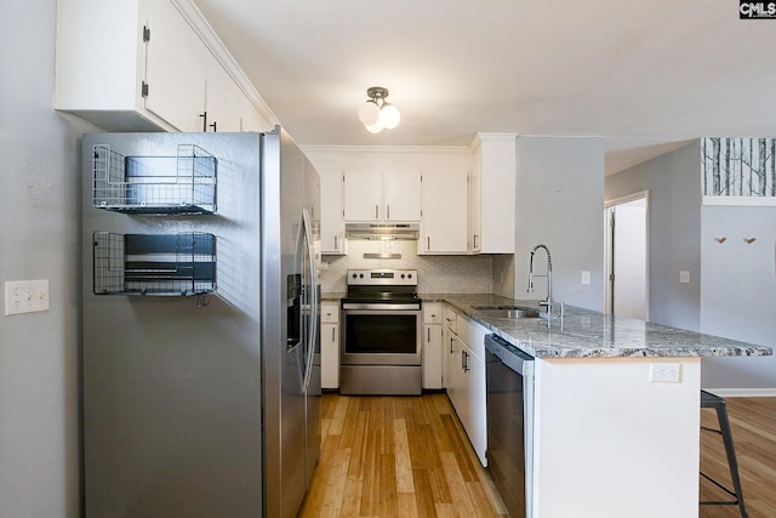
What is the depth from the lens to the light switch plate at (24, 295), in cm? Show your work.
Opposite edges: (4, 297), (49, 297)
True span across the line of sight ~ 15.4 cm
Apparent span = 49 - 4 = 45 px
Focal length ~ 370 px
Distance = focal length * true span / apparent span = 370 * 15.4 / 45 = 126.6 cm
